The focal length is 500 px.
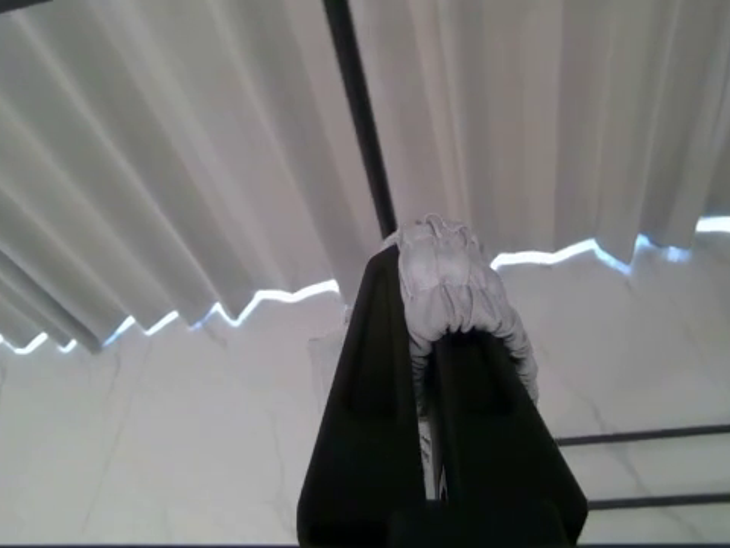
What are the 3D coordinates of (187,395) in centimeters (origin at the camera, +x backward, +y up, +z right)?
(-148.9, -37.1, -54.0)

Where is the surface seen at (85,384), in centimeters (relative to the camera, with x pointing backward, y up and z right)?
(-160.5, -36.5, -92.1)

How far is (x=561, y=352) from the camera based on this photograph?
50.95 inches

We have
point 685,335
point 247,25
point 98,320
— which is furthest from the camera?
point 98,320

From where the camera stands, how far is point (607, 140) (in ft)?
3.983

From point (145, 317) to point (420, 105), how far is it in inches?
45.84

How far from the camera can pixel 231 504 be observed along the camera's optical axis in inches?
47.40

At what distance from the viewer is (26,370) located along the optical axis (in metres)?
1.708

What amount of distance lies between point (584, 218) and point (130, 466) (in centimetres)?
147.2

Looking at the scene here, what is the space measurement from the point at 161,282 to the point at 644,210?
144.0cm

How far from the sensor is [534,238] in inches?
58.22

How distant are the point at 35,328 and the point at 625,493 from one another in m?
1.878

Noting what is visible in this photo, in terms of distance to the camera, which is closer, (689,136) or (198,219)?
(689,136)

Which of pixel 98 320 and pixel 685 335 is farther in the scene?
pixel 98 320

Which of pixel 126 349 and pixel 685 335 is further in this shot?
pixel 126 349

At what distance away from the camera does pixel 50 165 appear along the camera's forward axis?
124.4cm

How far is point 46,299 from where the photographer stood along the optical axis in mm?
1552

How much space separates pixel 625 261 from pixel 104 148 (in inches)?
57.10

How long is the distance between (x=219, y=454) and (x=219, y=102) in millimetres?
919

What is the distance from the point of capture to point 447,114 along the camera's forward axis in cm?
115.4

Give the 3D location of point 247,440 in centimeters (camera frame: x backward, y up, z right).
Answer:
(-134.5, -46.1, -32.4)

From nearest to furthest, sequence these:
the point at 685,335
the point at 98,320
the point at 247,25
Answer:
the point at 247,25, the point at 685,335, the point at 98,320

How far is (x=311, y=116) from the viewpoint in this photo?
1.195 m
